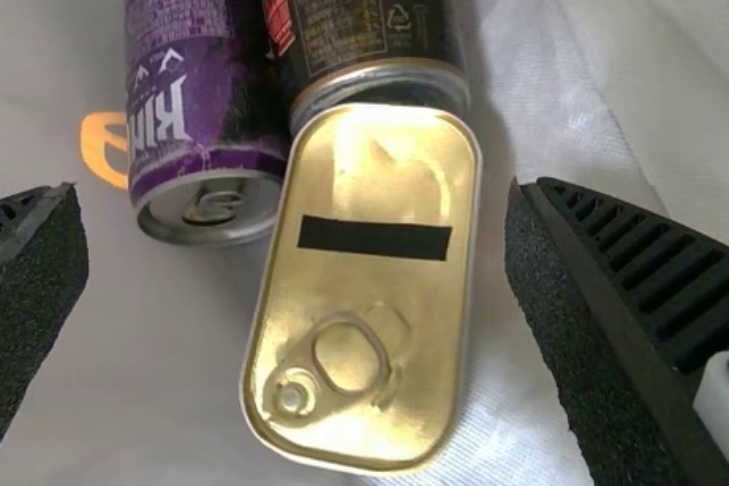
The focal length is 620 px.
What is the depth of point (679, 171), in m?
0.211
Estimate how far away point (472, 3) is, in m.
0.257
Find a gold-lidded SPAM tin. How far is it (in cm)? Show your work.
Pixel: (358, 337)
Opposite edges: (340, 467), (384, 106)
Size in the image = sqrt((384 - 340)**2 + (467 - 106)**2) = 364 px
Actual size ~ 9.6 cm
Depth = focal length * actual size / size in the image = 620 * 9.6 / 364 = 16.4 cm
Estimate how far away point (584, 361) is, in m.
0.082
